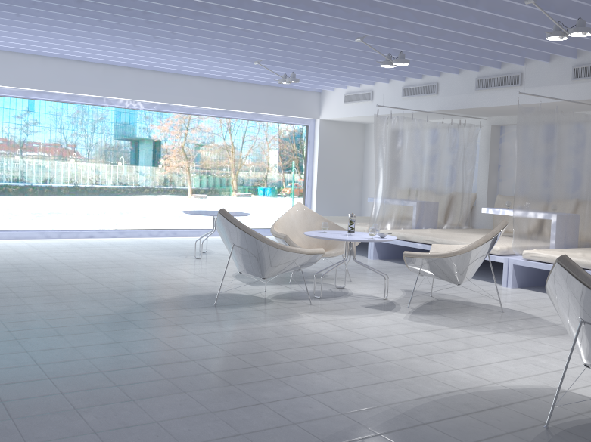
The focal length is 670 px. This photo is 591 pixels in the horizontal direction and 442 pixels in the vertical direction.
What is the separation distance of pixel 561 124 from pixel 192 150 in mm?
6913

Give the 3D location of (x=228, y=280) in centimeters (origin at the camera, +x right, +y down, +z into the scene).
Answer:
(-64, 57, 646)

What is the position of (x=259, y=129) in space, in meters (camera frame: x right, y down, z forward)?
(-0.69, -1.75, 12.79)

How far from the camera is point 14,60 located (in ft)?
28.8

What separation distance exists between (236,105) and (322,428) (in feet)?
27.0

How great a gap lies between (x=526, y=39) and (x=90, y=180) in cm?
735

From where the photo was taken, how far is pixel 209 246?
30.3 feet

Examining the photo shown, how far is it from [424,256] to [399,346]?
4.07 ft

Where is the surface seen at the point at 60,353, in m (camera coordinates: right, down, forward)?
(-1.29, 0.73, 3.75)

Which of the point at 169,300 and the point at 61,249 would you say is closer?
the point at 169,300

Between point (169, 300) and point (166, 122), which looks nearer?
point (169, 300)

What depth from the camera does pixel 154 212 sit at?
38.8 ft

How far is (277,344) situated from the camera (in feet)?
13.6

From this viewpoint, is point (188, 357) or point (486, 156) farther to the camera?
point (486, 156)

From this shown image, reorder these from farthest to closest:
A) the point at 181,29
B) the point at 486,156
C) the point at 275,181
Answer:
the point at 275,181 > the point at 486,156 > the point at 181,29

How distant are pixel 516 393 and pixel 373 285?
3218 millimetres

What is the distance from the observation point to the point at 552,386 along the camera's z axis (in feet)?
11.5

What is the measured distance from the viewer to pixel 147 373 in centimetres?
345

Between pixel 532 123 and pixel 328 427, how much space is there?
4918 mm

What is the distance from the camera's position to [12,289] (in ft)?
18.2

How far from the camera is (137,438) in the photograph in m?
2.63

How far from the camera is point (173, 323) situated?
15.0 ft

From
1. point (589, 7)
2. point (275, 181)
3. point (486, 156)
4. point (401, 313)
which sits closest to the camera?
point (401, 313)
